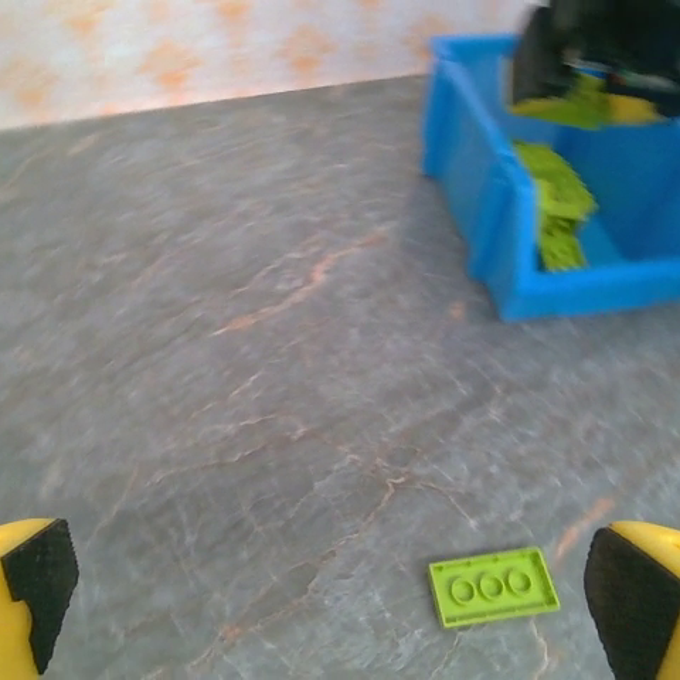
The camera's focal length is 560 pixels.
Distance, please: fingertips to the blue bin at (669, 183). My estimate: 43.7cm.
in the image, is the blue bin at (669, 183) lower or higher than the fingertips The blue bin at (669, 183) is higher in the image.
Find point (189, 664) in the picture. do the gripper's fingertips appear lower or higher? In the picture, the gripper's fingertips appear higher than point (189, 664).
